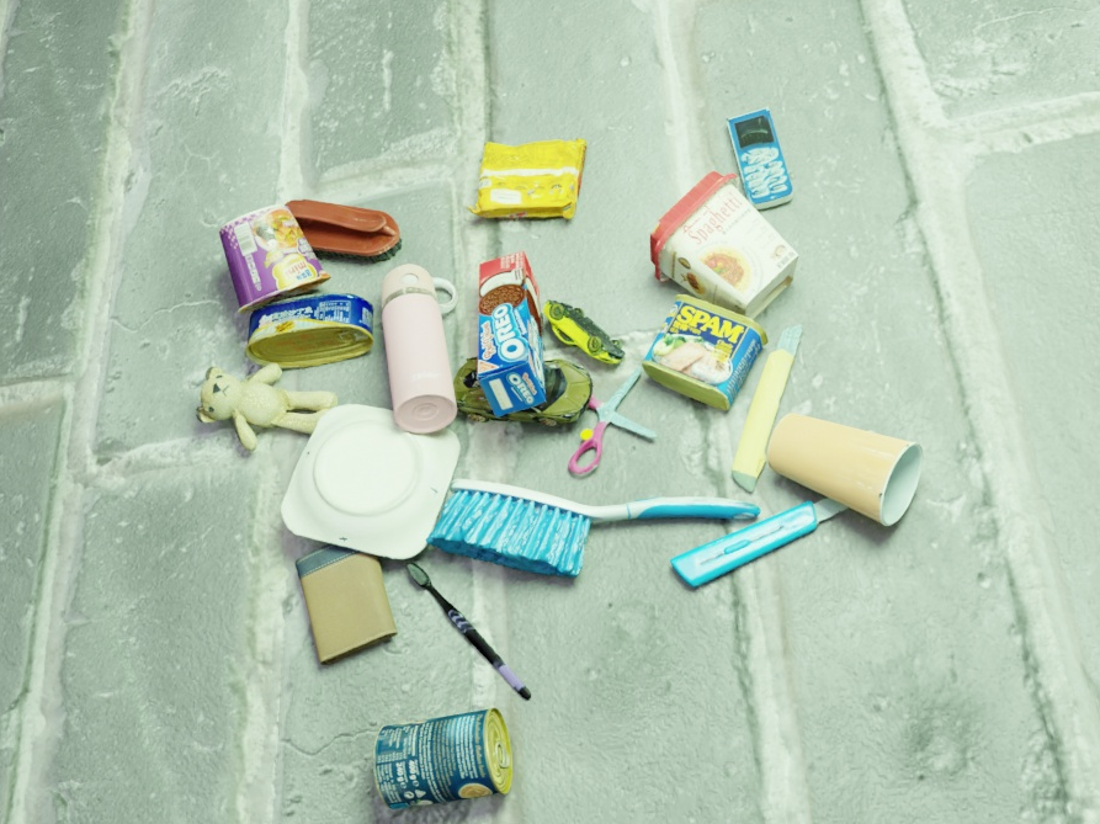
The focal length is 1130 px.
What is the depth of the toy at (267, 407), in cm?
125.0
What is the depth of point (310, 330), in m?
1.248
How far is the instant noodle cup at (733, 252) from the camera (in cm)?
115.3
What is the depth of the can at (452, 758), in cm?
102.5
